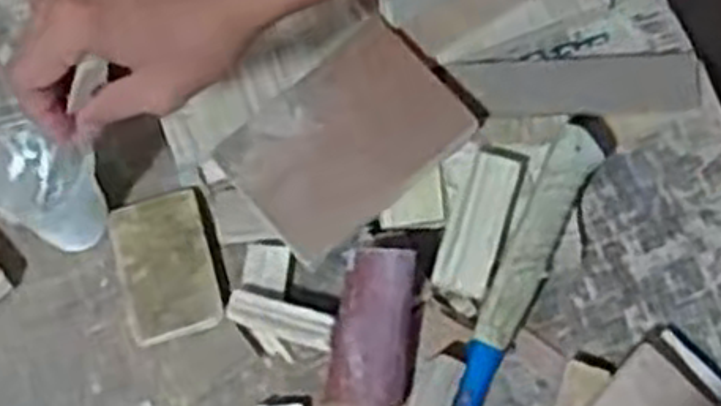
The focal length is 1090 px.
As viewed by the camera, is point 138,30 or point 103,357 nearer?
point 138,30

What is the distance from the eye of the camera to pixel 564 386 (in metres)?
0.678

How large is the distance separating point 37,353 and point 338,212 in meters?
0.220

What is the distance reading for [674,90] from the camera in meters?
0.756

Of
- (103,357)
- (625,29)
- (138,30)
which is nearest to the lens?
(138,30)

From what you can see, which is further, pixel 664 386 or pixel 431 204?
pixel 431 204

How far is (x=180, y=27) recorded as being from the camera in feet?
1.665

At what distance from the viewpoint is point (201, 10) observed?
0.505m

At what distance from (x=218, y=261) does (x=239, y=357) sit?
0.214 feet

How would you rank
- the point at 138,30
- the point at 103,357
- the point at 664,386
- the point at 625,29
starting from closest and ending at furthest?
the point at 138,30 → the point at 664,386 → the point at 103,357 → the point at 625,29

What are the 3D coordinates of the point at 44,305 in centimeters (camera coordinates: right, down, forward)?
(-21.0, 6.9, 72.3)

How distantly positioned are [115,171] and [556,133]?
0.297 m

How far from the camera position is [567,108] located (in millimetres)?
748

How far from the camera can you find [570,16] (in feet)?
2.513

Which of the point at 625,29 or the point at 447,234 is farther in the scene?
the point at 625,29

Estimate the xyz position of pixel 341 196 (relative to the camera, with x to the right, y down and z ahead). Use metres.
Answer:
(-0.012, -0.004, 0.704)

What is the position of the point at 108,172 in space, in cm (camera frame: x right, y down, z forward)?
(-16.9, -2.0, 72.7)

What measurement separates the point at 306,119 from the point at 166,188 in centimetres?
10.9

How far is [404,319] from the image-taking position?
2.172ft

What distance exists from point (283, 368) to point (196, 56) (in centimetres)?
25.0

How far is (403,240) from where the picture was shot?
0.714 m

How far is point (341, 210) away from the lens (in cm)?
70.2
